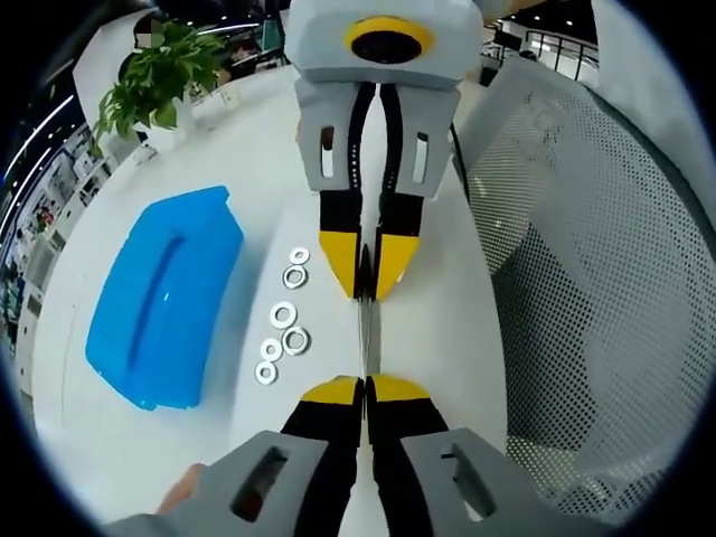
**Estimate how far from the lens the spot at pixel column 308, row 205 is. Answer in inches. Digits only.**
8.2

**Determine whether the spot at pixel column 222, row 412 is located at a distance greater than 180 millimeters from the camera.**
No

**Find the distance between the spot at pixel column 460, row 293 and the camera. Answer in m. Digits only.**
0.151

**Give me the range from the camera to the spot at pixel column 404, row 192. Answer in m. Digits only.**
0.113

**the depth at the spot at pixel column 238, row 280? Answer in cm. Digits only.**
16.8

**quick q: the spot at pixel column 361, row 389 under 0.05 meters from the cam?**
No

